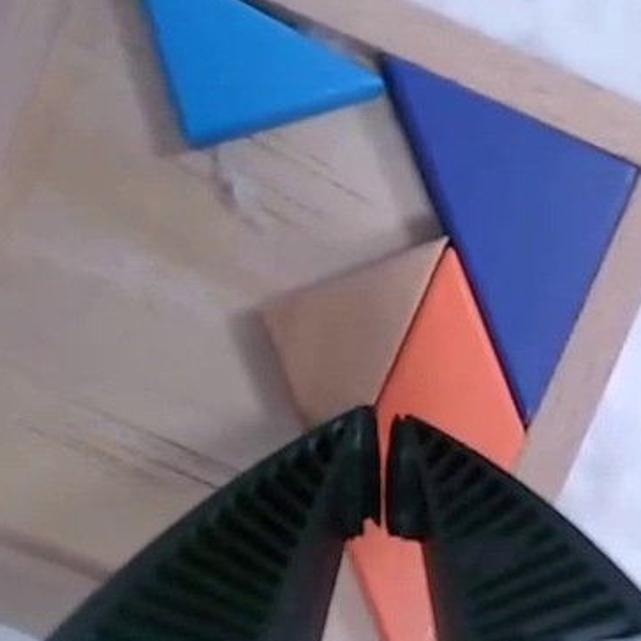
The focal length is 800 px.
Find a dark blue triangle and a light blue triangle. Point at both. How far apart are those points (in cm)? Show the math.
Dark blue triangle: at (523, 219), depth ≈ 13.7 cm
Light blue triangle: at (235, 57), depth ≈ 13.3 cm
Offset in the image plane ≈ 5.5 cm
Depth offset = 13.7 − 13.3 = 0.4 cm
Distance = √(offset in the image plane² + depth offset²) = √(5.5² + 0.4²) = 5.5 cm
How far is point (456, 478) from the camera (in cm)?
11.0
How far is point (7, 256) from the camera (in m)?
0.138
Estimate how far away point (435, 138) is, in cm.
13.6
